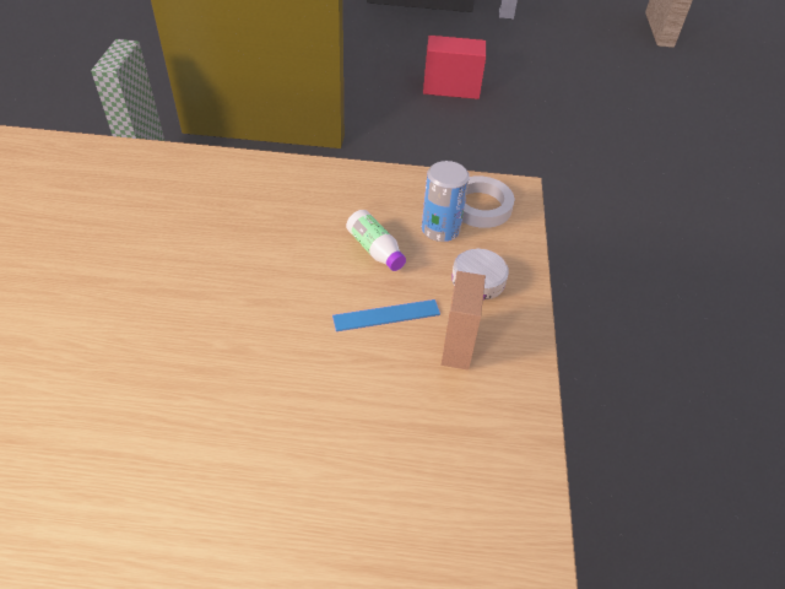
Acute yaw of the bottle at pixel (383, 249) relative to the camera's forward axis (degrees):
38
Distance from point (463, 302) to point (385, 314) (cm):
16.6
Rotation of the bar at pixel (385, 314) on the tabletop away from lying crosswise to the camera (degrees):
13
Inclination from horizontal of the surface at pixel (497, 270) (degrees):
0
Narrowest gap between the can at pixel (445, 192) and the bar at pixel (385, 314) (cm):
12.8
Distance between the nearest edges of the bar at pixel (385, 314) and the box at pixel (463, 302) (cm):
2.2
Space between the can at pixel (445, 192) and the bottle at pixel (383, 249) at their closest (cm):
6.5
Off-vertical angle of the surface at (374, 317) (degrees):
88
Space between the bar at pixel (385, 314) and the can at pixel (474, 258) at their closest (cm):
4.1
